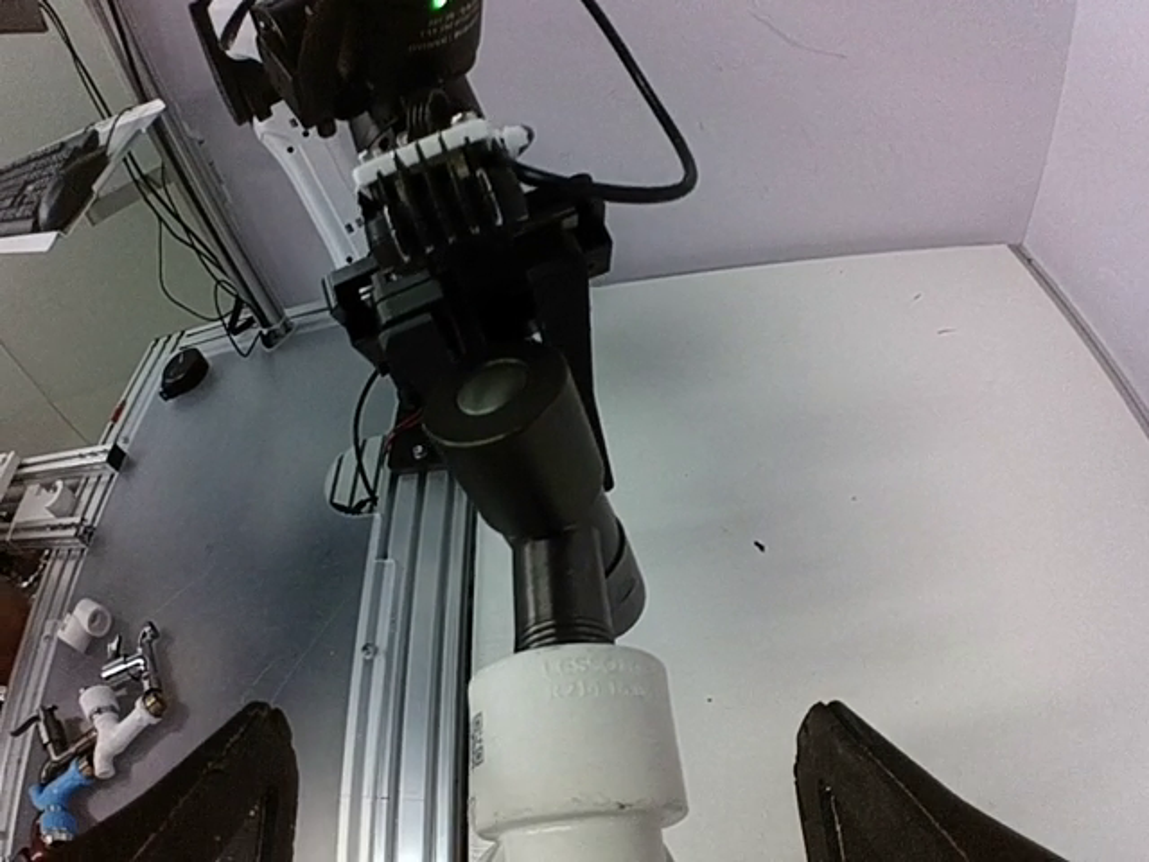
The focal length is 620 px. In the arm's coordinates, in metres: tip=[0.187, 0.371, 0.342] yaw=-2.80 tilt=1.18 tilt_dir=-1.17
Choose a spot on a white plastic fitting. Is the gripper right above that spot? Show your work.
White plastic fitting: at (575, 746)
Where the gripper would land: (574, 742)
Gap right in the picture ≈ 0.001 m
Gap up in the picture ≈ -0.001 m
Picture right, in the arm's axes = (cos(yaw), sin(yaw)) = (cos(-2.80), sin(-2.80)) = (-0.942, -0.335)
Picture up, in the arm's axes = (-sin(yaw), cos(yaw)) = (0.335, -0.942)
Move = gap right × picture right + gap up × picture up = 0.001 × (-0.942, -0.335) + (-0.001) × (0.335, -0.942) = (-0.001, 0.001) m
Goal = tip + move = (0.187, 0.371) + (-0.001, 0.001) = (0.186, 0.372) m
Length of the move = √((-0.001)² + 0.001²) = 0.001 m
Lined up (within 0.02 m)? 0.001 < 0.02, so yes
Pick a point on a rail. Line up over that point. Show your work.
Rail: at (404, 647)
Where the gripper would land: (574, 742)
Gap right in the picture ≈ -0.180 m
Gap up in the picture ≈ 0.156 m
Picture right, in the arm's axes = (cos(yaw), sin(yaw)) = (cos(-2.80), sin(-2.80)) = (-0.942, -0.335)
Picture up, in the arm's axes = (-sin(yaw), cos(yaw)) = (0.335, -0.942)
Move = gap right × picture right + gap up × picture up = -0.180 × (-0.942, -0.335) + 0.156 × (0.335, -0.942) = (0.222, -0.087) m
Goal = tip + move = (0.187, 0.371) + (0.222, -0.087) = (0.409, 0.284) m
Length of the move = √(0.222² + (-0.087)²) = 0.238 m
Lined up before moving (within 0.02 m)? 0.238 ≥ 0.02, so no
